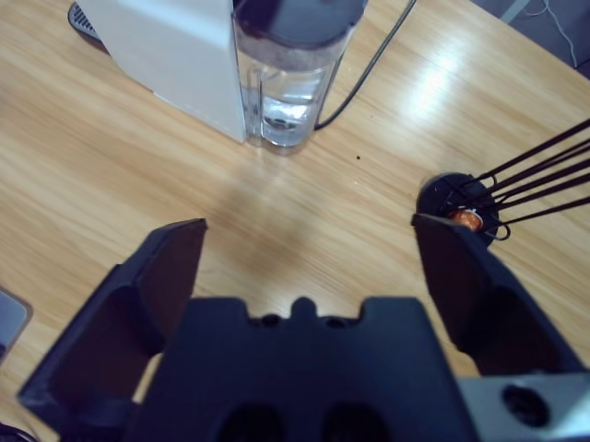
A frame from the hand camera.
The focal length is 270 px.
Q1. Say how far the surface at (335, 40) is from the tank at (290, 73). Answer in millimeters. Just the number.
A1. 39

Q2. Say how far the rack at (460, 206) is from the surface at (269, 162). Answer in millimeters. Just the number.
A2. 244

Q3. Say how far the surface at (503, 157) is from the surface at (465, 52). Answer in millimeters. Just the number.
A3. 173

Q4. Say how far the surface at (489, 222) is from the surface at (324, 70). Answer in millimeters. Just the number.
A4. 284

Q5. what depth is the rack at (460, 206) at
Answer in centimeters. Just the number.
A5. 34.1

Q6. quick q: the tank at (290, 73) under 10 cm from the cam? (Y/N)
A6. N

